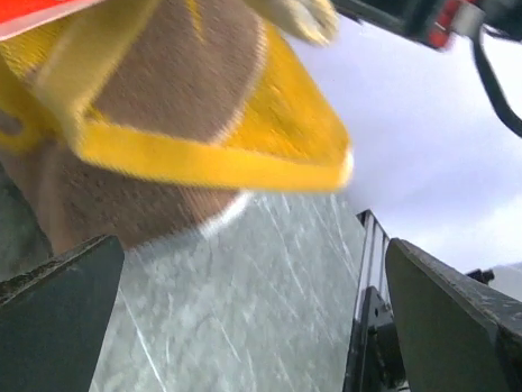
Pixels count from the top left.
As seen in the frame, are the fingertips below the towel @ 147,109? Yes.
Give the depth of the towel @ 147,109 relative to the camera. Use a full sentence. The z-distance from the camera to the towel @ 147,109 is 14.7 centimetres.
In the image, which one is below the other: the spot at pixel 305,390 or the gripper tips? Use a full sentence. The spot at pixel 305,390 appears below the gripper tips in the image.
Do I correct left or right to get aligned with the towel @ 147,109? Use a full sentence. To center on the towel @ 147,109, the arm must translate left.
